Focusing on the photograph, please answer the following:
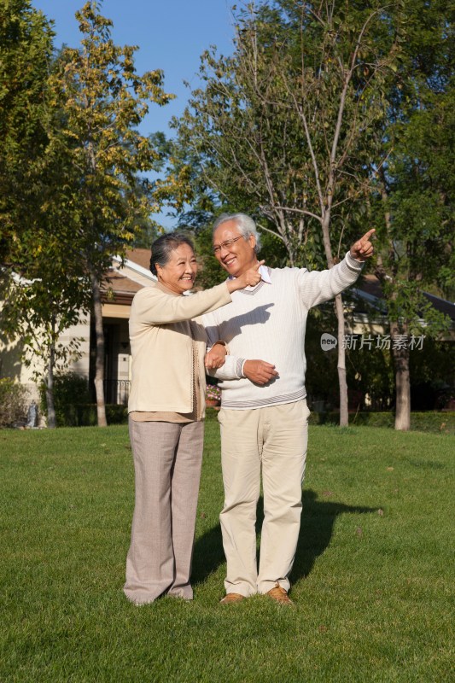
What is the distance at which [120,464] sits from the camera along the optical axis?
11531 mm

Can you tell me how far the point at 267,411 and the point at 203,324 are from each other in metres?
0.70

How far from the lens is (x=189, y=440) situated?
5.47m

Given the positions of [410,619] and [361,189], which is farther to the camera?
[361,189]

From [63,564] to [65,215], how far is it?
13.3 meters

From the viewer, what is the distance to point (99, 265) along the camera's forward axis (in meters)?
19.6

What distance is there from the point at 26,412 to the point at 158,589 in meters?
17.0

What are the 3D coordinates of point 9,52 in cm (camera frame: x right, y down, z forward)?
(-483, -641, 1978)

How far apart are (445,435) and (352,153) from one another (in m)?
6.75

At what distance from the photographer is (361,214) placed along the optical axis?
67.5ft

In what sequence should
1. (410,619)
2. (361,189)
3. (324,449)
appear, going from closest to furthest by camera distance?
(410,619) → (324,449) → (361,189)

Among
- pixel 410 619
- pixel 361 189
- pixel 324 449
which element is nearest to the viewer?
pixel 410 619

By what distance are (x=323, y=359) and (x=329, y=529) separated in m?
18.1

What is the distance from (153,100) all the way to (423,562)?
49.6 feet

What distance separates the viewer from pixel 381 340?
25844mm

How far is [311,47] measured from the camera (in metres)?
20.8

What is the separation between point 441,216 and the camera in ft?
70.5

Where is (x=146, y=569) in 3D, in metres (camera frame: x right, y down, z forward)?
(-0.49, 1.38, 5.37)

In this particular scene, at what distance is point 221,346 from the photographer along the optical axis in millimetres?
5504

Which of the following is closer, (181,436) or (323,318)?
(181,436)

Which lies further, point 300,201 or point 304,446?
point 300,201

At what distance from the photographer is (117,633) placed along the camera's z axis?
15.4ft

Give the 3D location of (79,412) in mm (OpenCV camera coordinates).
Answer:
(-3643, 1758, 22000)
